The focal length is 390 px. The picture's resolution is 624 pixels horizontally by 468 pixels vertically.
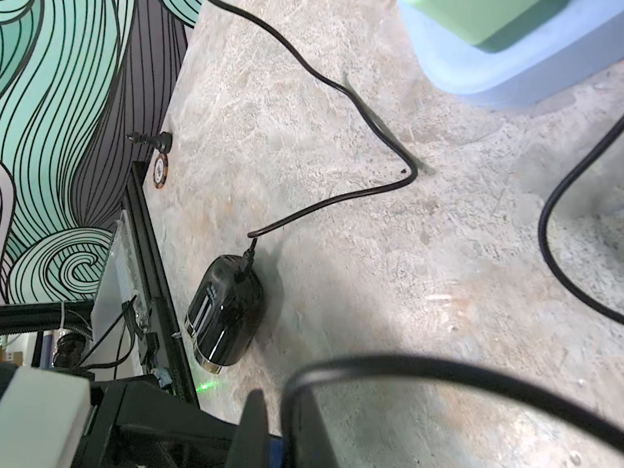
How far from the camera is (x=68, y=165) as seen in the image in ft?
1.580

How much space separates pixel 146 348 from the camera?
1.290 feet

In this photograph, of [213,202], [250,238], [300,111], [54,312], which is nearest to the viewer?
[300,111]

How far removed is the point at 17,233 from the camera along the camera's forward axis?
1.672 feet

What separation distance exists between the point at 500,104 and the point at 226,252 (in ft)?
0.752

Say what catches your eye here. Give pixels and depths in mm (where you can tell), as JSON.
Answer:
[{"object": "black shaver", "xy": [228, 312], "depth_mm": 262}, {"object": "thin black cable", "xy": [550, 205]}]

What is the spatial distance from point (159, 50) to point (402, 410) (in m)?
0.436

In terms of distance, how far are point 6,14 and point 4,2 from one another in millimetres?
11

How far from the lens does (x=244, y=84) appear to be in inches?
12.12

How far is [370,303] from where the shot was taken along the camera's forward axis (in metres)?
0.202

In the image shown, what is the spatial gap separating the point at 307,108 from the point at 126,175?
38.4 cm

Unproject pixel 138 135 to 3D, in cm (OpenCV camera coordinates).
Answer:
(-18.6, -9.8, 40.0)

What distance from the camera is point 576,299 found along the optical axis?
0.137m

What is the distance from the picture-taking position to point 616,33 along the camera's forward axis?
0.113m

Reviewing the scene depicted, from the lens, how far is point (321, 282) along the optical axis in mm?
231

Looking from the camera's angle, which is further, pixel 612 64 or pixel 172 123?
pixel 172 123

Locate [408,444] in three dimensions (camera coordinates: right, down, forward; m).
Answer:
(0.040, 0.083, 0.186)

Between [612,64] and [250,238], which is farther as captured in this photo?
[250,238]
